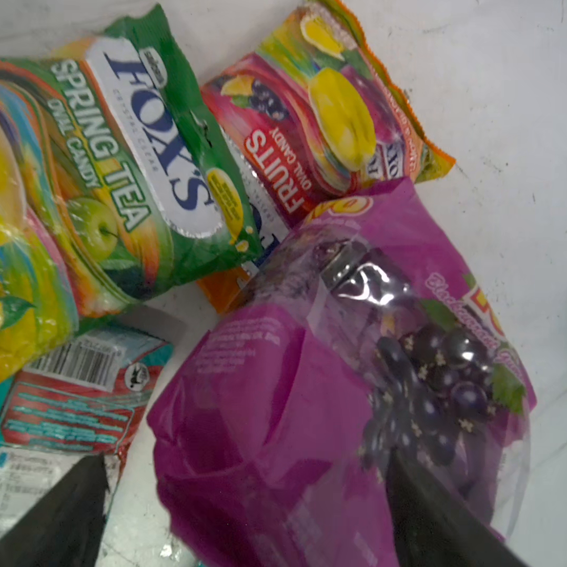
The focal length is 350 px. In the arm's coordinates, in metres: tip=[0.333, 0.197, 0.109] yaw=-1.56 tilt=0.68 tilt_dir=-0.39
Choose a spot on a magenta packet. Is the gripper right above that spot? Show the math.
Magenta packet: at (263, 388)
Spot straight below the gripper: (245, 471)
Offset right in the image ≈ 0.006 m
Offset up in the image ≈ 0.020 m
Image right, in the arm's axes = (cos(yaw), sin(yaw)) = (cos(-1.56), sin(-1.56)) = (0.011, -1.000)
Image up, in the arm's axes = (-sin(yaw), cos(yaw)) = (1.000, 0.011)
Move = offset right · image right + offset up · image up = 0.006 · (0.011, -1.000) + 0.020 · (1.000, 0.011) = (0.020, -0.006) m
Target = tip + move = (0.333, 0.197) + (0.020, -0.006) = (0.353, 0.191) m
Distance to move = √(0.020² + (-0.006)²) = 0.021 m
Lined up (within 0.02 m)? 0.021 ≥ 0.02, so no
